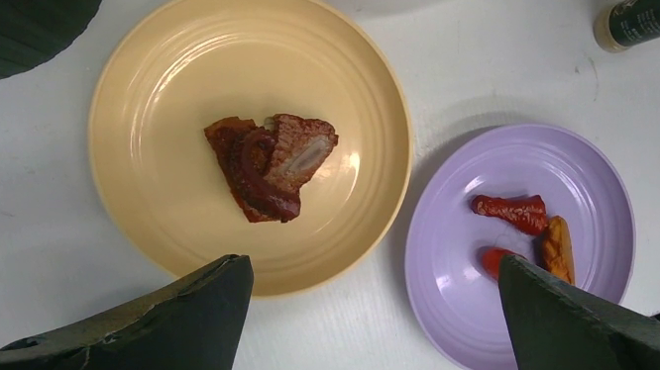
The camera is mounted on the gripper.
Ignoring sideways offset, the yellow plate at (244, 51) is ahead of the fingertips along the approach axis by 18.1 cm.
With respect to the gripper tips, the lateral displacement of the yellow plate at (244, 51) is 8.8 cm left.
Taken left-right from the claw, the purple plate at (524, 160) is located 11.7 cm right.
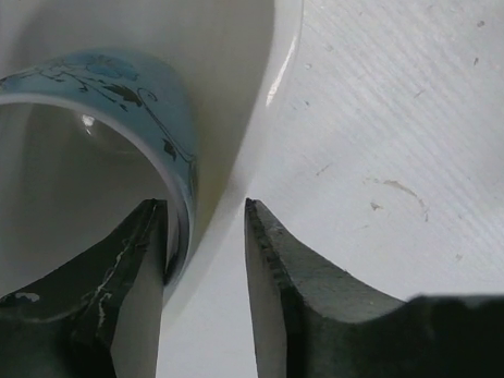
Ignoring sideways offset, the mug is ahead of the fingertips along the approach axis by 6.2 cm.
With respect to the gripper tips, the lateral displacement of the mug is 6.5 cm left.
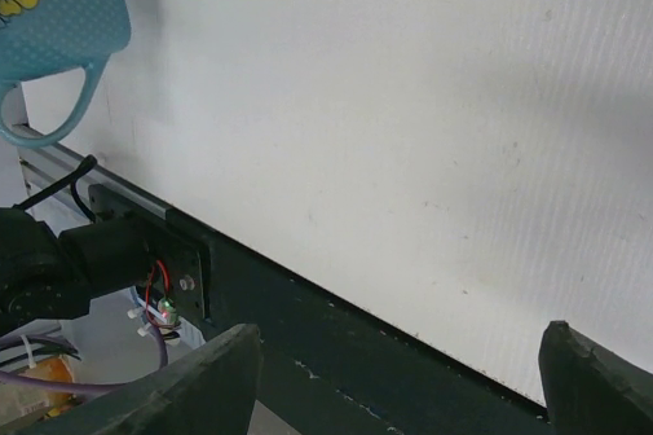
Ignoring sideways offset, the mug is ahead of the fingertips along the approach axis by 24.4 cm.
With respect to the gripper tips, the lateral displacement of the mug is 21.3 cm left.
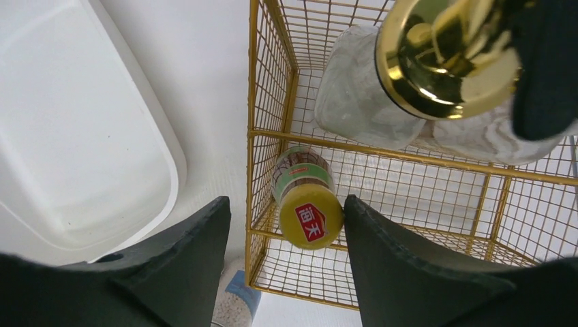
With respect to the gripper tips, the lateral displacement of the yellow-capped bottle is 1.3 cm right.
